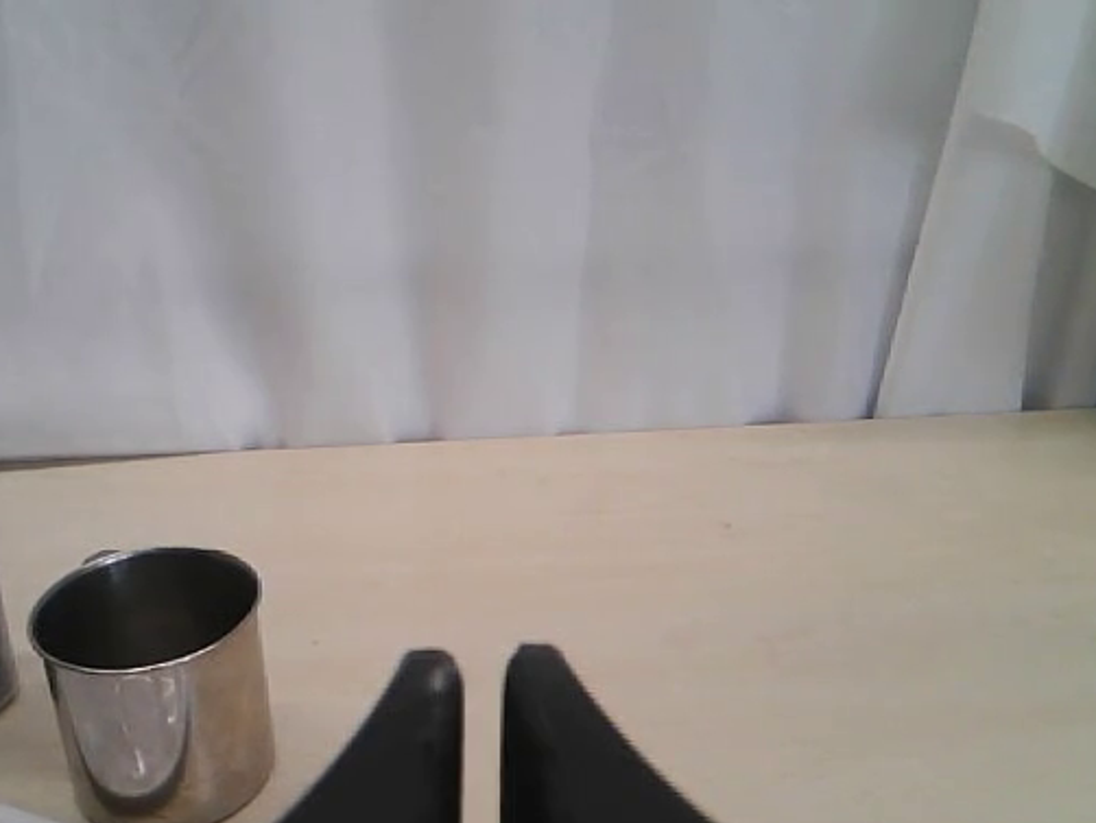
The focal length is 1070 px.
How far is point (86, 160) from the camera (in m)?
0.63
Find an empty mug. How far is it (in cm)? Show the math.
Pixel: (158, 695)
Edge pixels: (52, 702), (267, 684)
Size in pixels = sqrt((267 - 52)**2 + (702 - 684)**2) = 216 px
True size ~ 7.7 cm
Depth = focal length * true size / size in pixels = 1070 * 7.7 / 216 = 38.1 cm
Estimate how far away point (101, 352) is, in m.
0.69
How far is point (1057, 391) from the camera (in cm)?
75.4
